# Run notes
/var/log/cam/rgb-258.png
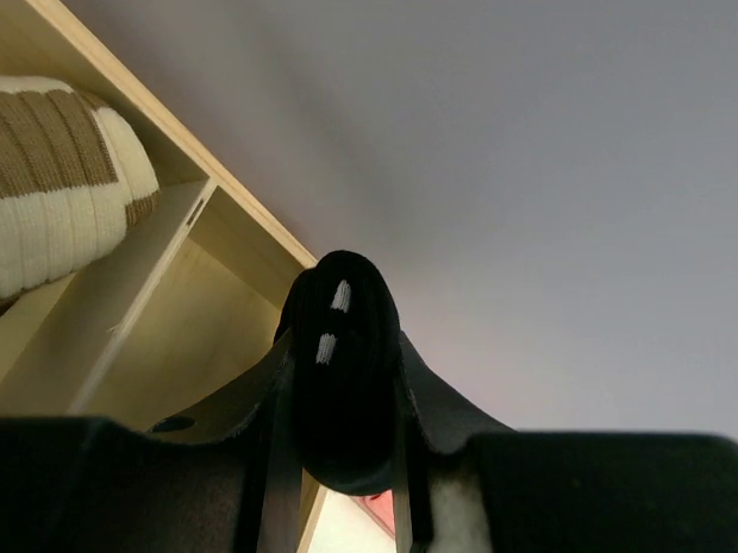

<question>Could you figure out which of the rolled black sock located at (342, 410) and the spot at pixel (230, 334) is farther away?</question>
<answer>Of the rolled black sock located at (342, 410) and the spot at pixel (230, 334), the camera is farther from the spot at pixel (230, 334).</answer>
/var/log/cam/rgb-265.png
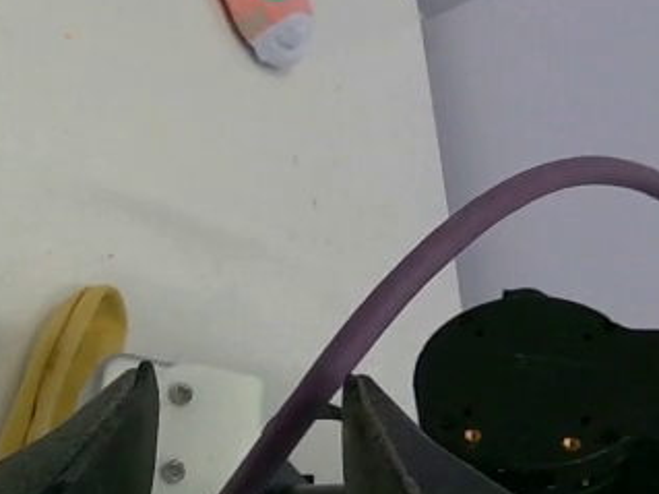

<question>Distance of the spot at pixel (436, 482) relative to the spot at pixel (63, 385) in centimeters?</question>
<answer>Going straight from the spot at pixel (63, 385) to the spot at pixel (436, 482) covers 29.0 centimeters.</answer>
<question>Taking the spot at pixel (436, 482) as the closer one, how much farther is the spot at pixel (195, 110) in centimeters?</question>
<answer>The spot at pixel (195, 110) sits deeper in the scene than the spot at pixel (436, 482), by 41.8 centimeters.</answer>
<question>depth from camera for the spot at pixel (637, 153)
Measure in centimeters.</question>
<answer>The camera is separated from the spot at pixel (637, 153) by 80.4 centimeters.</answer>
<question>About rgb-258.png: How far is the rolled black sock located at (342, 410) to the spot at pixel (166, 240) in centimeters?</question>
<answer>The distance separating the rolled black sock located at (342, 410) and the spot at pixel (166, 240) is roughly 7.4 centimeters.</answer>
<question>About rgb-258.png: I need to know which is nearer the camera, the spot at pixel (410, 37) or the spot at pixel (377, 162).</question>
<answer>Of the spot at pixel (410, 37) and the spot at pixel (377, 162), nearest the camera position is the spot at pixel (410, 37).</answer>
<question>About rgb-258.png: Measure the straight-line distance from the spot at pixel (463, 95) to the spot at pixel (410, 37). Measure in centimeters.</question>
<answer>Between the spot at pixel (463, 95) and the spot at pixel (410, 37), the distance is 1.9 centimeters.</answer>
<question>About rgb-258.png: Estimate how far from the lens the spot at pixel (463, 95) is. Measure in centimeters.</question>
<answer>The distance from the camera to the spot at pixel (463, 95) comes out to 11.7 centimeters.</answer>
